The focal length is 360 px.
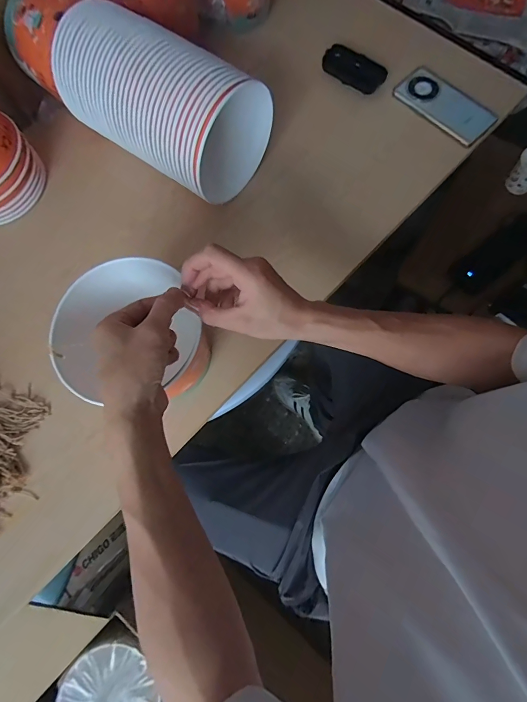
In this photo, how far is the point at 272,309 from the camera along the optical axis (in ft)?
1.183

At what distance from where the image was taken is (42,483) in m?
0.494

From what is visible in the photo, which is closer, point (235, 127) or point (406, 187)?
point (235, 127)

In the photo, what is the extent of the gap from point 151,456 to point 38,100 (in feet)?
2.285

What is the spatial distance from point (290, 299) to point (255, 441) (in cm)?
81.7

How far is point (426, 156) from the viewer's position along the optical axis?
1.928ft

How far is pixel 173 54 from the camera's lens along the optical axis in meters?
0.462

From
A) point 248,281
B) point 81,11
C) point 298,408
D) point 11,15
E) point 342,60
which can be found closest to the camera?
point 248,281

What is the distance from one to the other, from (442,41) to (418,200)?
1.128ft

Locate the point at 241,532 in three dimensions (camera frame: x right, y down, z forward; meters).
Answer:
(-0.033, 0.277, 0.560)

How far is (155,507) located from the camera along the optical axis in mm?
286

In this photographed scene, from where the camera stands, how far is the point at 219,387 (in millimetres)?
498

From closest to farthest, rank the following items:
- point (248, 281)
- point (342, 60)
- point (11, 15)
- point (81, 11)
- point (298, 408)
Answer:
point (248, 281) < point (81, 11) < point (11, 15) < point (342, 60) < point (298, 408)

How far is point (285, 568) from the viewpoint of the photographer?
1.736ft

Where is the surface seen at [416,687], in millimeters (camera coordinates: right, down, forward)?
(84, 184, 200)

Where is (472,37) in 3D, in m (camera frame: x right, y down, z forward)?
(0.495, -0.741, 0.832)

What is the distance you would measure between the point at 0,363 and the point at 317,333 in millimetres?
463

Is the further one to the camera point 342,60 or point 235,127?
point 342,60

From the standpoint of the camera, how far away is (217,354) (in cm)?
50.3

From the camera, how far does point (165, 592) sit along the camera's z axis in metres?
0.268

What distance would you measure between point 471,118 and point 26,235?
0.753 m

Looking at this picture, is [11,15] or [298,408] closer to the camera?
[11,15]

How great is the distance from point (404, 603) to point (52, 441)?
466mm
